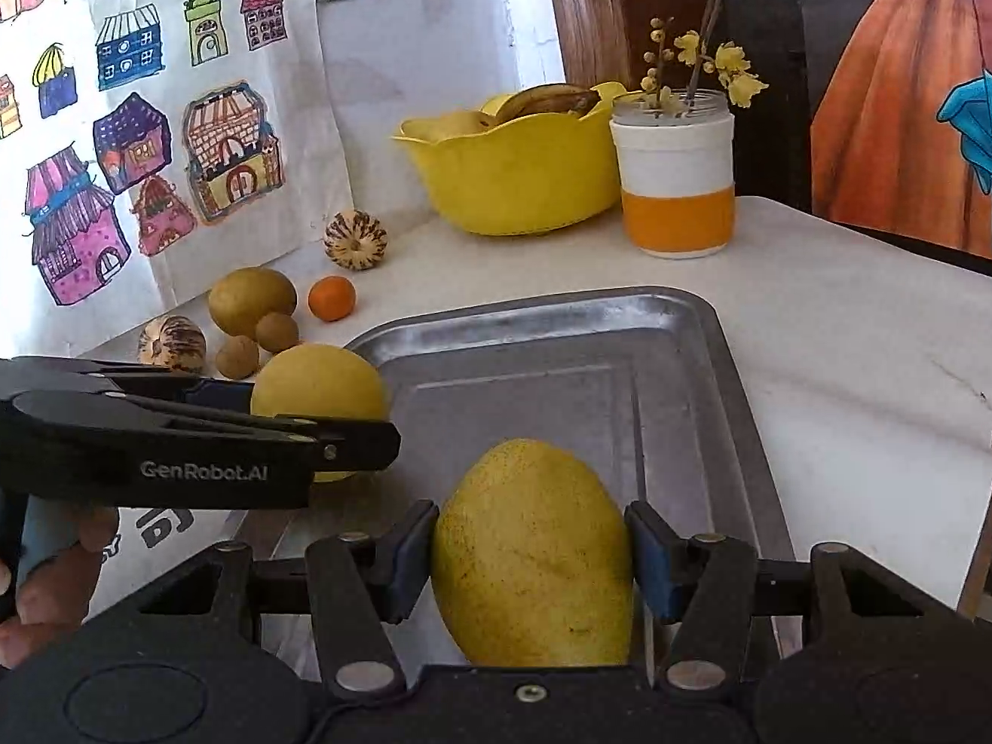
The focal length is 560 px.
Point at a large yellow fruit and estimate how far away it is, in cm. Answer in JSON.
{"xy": [531, 543], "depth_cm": 10.9}
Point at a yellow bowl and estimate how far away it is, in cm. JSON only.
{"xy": [540, 172], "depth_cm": 38.4}
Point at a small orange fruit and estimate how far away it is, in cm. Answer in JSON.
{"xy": [330, 298], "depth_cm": 36.7}
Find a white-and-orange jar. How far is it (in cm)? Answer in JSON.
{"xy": [678, 162], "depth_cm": 32.7}
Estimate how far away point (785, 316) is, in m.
0.28
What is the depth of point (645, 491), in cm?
19.8
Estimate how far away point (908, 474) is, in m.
0.17
